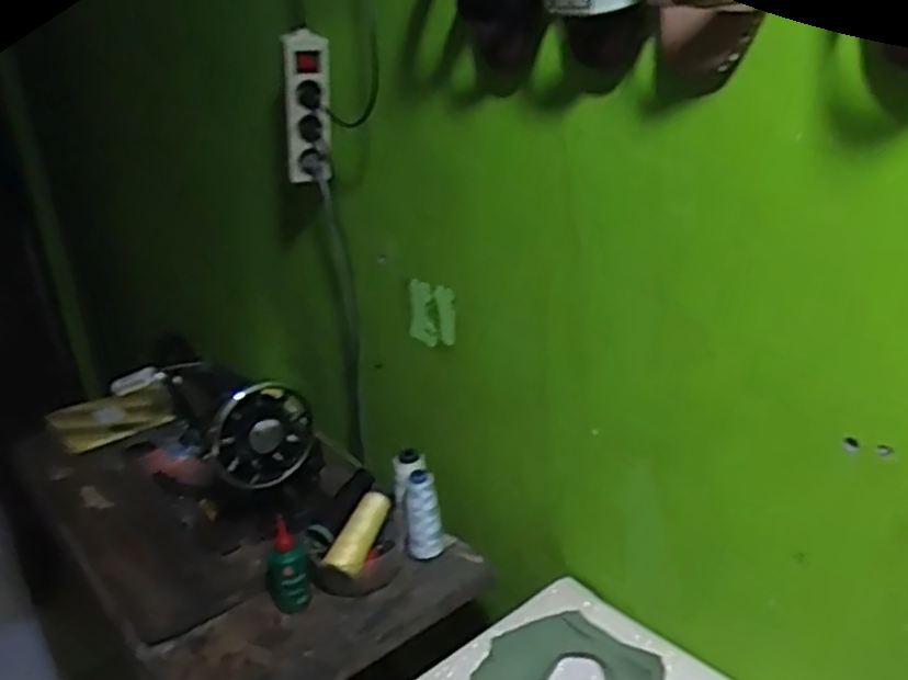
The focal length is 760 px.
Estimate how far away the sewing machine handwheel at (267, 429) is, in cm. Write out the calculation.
Endpoints: (262, 381), (262, 490)
Real size: about 13.6 cm
Size in the image = 490 - 381 = 109 px
Depth = focal length * real size / size in the image = 760 * 13.6 / 109 = 94.8 cm
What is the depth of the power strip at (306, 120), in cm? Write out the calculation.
Endpoints: (303, 28), (311, 182)
Real size: about 19.5 cm
Size in the image = sqrt((311 - 303)^2 + (182 - 28)^2) = 154 px
Depth = focal length * real size / size in the image = 760 * 19.5 / 154 = 96.2 cm
